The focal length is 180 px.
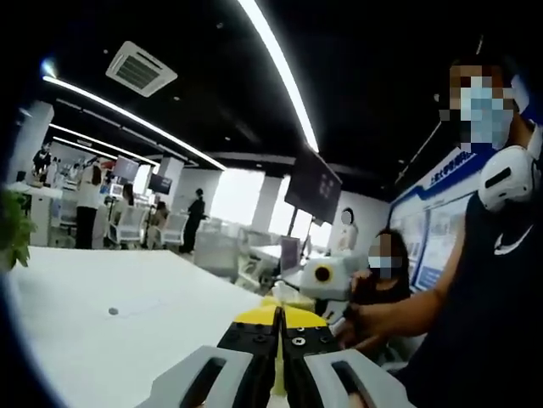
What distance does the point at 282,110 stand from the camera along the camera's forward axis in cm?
248.5

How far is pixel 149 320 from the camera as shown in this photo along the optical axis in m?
0.392

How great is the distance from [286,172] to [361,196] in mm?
2222

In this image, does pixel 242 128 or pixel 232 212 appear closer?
pixel 242 128

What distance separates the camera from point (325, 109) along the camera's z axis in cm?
214.3

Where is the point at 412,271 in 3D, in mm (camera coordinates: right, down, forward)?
(1814, 676, 1909)

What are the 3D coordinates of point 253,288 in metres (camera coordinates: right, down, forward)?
(-0.237, 0.578, 1.483)

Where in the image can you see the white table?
(110, 314)

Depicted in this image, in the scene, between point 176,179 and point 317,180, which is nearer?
point 317,180

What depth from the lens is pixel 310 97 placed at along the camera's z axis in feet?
6.468

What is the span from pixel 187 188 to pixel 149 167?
1.878 m

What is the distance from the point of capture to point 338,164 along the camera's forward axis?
365.2 centimetres

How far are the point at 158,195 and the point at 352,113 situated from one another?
3.816 metres

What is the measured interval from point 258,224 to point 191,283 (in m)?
4.361

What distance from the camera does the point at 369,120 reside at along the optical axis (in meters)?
2.076

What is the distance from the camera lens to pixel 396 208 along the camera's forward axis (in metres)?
3.649

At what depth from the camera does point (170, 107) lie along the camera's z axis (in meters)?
2.420

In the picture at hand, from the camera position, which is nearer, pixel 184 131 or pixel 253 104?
pixel 253 104
